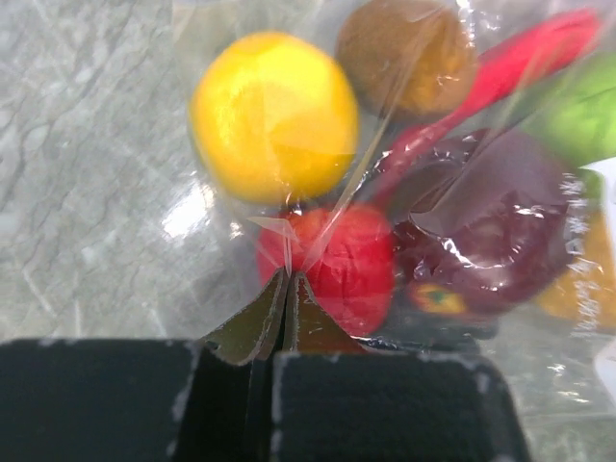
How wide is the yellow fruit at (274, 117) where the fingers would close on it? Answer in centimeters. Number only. 6.9
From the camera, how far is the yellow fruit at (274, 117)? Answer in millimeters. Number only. 148
